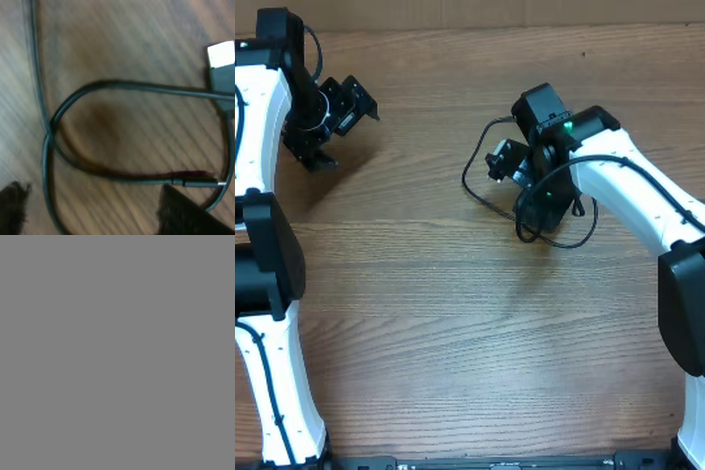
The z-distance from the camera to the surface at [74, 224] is 0.16 m.
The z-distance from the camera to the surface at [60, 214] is 0.15 m.
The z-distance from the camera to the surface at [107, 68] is 0.13 m.
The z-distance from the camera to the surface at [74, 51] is 0.12 m.
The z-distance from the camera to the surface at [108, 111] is 0.14 m.
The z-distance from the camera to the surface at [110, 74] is 0.13 m.
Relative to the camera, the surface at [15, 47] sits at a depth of 0.12 m.
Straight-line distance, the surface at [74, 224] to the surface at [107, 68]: 0.12 m.
